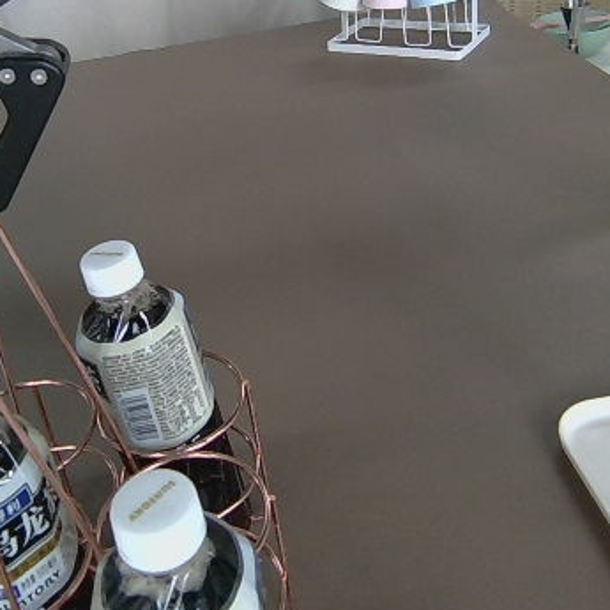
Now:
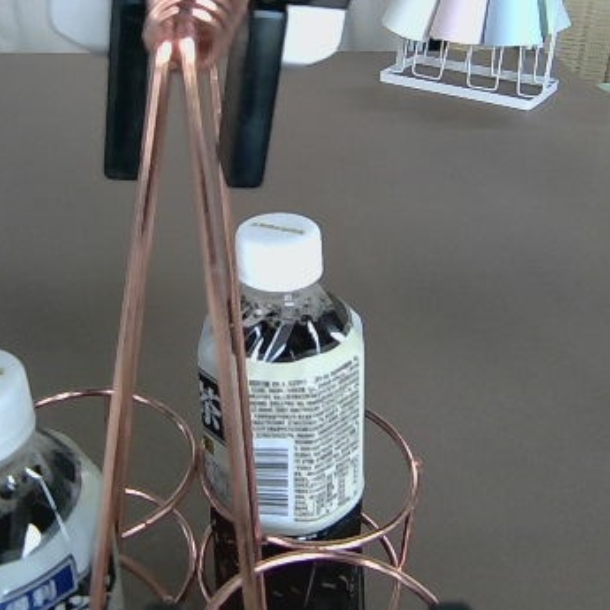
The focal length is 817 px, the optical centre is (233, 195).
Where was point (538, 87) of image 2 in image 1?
[469, 35]
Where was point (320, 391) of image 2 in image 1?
[155, 353]
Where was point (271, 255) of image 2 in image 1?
[106, 273]
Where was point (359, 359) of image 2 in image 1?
[181, 327]
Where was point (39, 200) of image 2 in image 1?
[27, 215]
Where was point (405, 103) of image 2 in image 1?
[349, 70]
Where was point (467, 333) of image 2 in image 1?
[370, 279]
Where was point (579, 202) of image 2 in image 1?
[486, 146]
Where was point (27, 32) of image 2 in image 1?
hidden
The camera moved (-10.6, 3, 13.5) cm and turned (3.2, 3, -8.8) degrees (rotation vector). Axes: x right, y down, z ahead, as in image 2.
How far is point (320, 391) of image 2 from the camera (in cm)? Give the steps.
Match in image 1: (155, 353)
Lens distortion: small
Corrected for the turn = (155, 353) rotated by (-3.2, -3, 8.8) degrees = (83, 385)
Disparity in x = 83 - 320 = -237 px
Pixels from centre = 83 - 233 = -150 px
Depth = (focal length × move right - pixels from centre × move ahead) / disparity = (817 × (-10.6) - (-150) × 13.5) / (-237) = (-8660.2 - (-2025)) / (-237) = -6635.2 / (-237) = 28.0 cm
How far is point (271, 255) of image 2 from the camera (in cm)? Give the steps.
Match in image 1: (106, 273)
Lens distortion: small
Corrected for the turn = (106, 273) rotated by (-3.2, -3, 8.8) degrees = (47, 296)
Disparity in x = 47 - 271 = -224 px
Pixels from centre = 47 - 233 = -186 px
Depth = (focal length × move right - pixels from centre × move ahead) / disparity = (817 × (-10.6) - (-186) × 13.5) / (-224) = (-8660.2 - (-2511)) / (-224) = -6149.2 / (-224) = 27.5 cm
